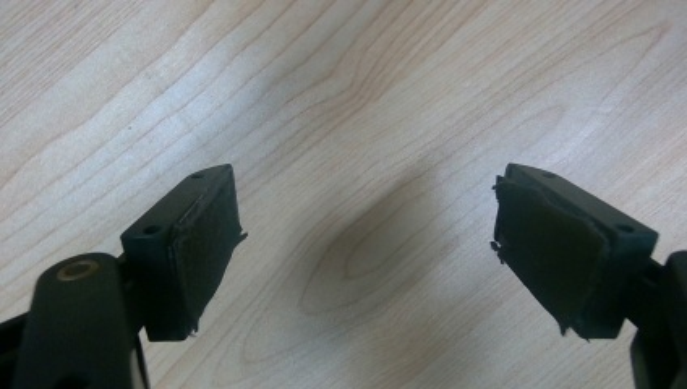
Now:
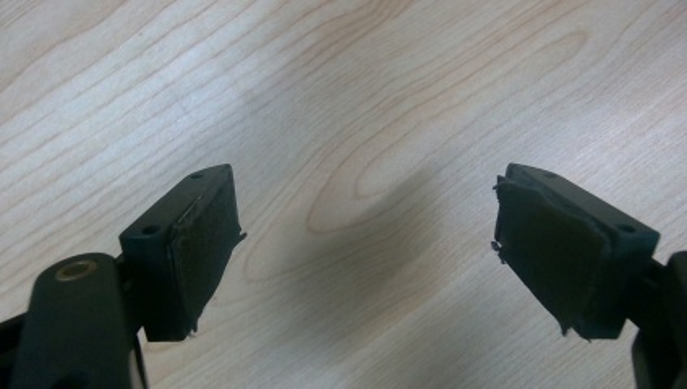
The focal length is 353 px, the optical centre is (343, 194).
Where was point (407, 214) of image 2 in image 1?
[396, 292]
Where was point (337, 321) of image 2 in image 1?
out of view
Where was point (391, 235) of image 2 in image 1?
[381, 313]
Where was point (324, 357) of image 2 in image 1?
out of view
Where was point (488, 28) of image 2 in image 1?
[468, 105]
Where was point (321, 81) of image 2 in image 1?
[307, 166]
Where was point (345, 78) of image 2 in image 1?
[330, 162]
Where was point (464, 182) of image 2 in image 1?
[450, 258]
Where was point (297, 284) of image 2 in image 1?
[293, 363]
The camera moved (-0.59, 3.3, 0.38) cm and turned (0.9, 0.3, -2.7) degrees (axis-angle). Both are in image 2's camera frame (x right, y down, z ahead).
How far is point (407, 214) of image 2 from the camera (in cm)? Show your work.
Same point in image 1: (396, 292)
Lens distortion: small
Corrected for the turn = (396, 292) rotated by (-0.9, -0.3, 2.7) degrees = (390, 300)
Disparity in y = 300 - 214 = 86 px
Pixels from centre = 300 - 194 = 106 px
Depth = (focal length * move down - pixels from centre * move ahead) / disparity = (353 * 3.3 - 106 * 0.38) / 86 = (1164.9 - 40.28) / 86 = 1124.62 / 86 = 13.1 cm
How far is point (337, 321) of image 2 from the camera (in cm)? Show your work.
Same point in image 1: out of view, so can't triangulate
Depth: about 13.0 cm
